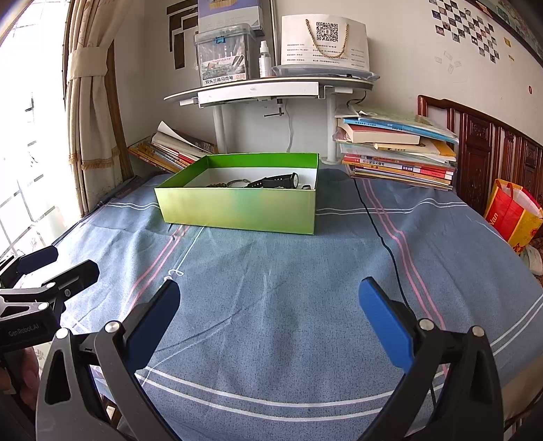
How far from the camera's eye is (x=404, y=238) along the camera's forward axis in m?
0.278

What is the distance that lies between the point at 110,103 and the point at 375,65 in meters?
0.830

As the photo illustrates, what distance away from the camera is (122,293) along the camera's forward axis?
0.227 m

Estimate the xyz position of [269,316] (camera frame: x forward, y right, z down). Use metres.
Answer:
(0.205, -0.002, 0.098)

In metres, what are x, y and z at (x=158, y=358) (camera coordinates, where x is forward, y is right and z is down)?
(0.158, -0.111, 0.136)

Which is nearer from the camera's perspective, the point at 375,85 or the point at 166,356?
the point at 166,356

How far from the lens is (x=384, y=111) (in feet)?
1.441

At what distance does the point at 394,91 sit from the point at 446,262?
0.592m

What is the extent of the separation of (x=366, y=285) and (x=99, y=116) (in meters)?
0.672

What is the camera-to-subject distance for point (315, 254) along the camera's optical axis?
0.283m

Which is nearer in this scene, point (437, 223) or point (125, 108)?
point (437, 223)

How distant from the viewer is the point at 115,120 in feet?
1.564

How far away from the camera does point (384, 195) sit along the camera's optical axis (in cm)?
41.0

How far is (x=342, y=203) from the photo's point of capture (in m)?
0.395

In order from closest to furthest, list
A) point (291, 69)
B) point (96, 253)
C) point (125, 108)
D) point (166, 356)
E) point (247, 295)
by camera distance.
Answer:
point (166, 356), point (247, 295), point (96, 253), point (291, 69), point (125, 108)

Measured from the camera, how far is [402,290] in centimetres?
21.0

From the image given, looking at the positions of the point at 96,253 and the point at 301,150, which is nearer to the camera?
the point at 96,253

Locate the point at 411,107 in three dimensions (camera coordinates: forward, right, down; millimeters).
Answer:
(546, 477, -383)

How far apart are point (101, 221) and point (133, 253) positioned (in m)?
0.226

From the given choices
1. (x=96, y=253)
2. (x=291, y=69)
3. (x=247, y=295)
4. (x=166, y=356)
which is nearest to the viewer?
(x=166, y=356)

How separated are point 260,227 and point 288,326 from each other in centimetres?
17.0

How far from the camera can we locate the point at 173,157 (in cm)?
59.1

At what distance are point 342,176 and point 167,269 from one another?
1.401 feet
